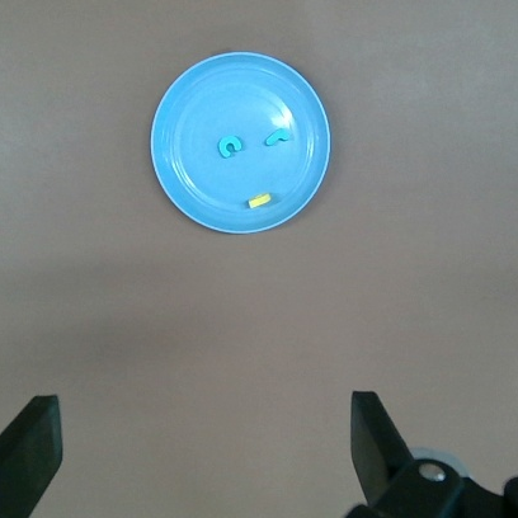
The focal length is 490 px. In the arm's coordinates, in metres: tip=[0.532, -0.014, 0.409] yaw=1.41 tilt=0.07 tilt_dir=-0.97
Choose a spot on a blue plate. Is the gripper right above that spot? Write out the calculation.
Blue plate: at (240, 130)
Spot straight below the gripper: (248, 226)
Offset right in the image ≈ -0.006 m
Offset up in the image ≈ 0.108 m
Image right, in the arm's axes = (cos(yaw), sin(yaw)) = (cos(1.41), sin(1.41)) = (0.160, 0.987)
Image up, in the arm's axes = (-sin(yaw), cos(yaw)) = (-0.987, 0.160)
Move = offset right × image right + offset up × image up = -0.006 × (0.160, 0.987) + 0.108 × (-0.987, 0.160) = (-0.108, 0.011) m
New position = tip + move = (0.532, -0.014) + (-0.108, 0.011) = (0.424, -0.003) m
Length of the move = √((-0.108)² + 0.011²) = 0.109 m
Lined up (within 0.02 m)? 0.109 ≥ 0.02, so no
